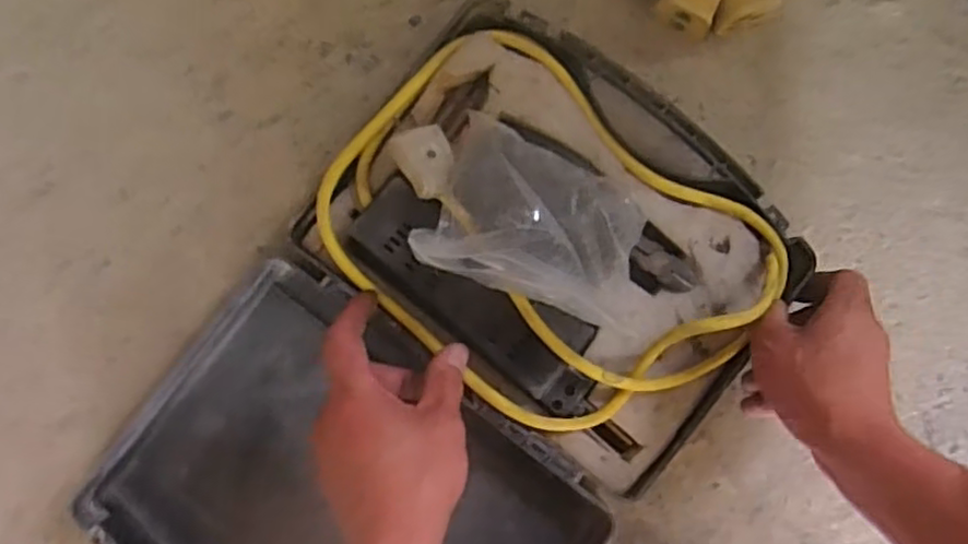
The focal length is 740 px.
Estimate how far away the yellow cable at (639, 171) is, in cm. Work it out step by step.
Edges: (385, 101), (726, 364)
True span ≈ 27.7 cm
Span in pixels = √((726 − 385)² + (364 − 101)²) = 431 px
Distance = focal length × true span ÷ span in pixels = 740 × 27.7 ÷ 431 = 47.6 cm
